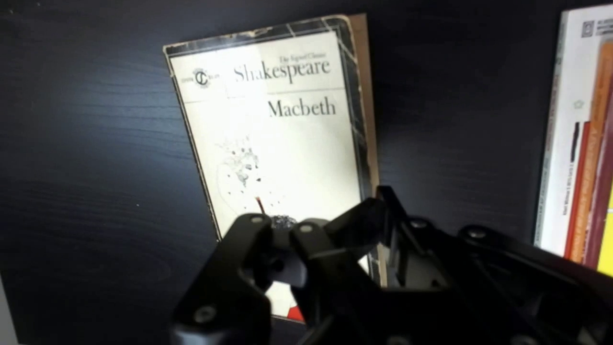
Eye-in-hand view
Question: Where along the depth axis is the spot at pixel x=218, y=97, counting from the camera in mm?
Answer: about 205 millimetres

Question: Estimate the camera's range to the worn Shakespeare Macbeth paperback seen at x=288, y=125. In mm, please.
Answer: about 201 millimetres

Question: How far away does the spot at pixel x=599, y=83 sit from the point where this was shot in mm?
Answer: about 174 millimetres

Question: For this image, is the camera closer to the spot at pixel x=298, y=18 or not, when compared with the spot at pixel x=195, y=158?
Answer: yep

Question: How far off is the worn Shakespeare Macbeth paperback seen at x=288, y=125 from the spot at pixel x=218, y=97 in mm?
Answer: about 44 millimetres

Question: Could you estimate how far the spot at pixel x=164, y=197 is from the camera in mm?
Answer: about 240 millimetres

